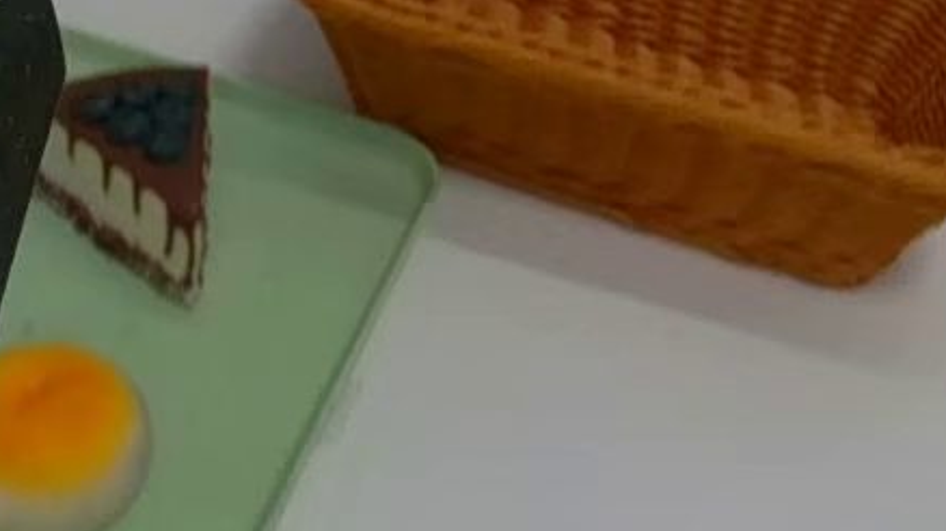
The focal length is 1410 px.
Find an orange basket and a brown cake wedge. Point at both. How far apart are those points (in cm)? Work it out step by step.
Orange basket: pixel (744, 143), depth ~ 49.4 cm
Brown cake wedge: pixel (128, 132), depth ~ 48.3 cm
Gap in the image plane ~ 21.4 cm
Depth gap = 49.4 - 48.3 = 1.1 cm
Straight-line distance = sqrt(gap in the image plane**2 + depth gap**2) = sqrt(21.4**2 + 1.1**2) = 21.4 cm
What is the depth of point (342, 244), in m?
0.527
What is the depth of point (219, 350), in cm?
47.5
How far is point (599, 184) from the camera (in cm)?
55.6
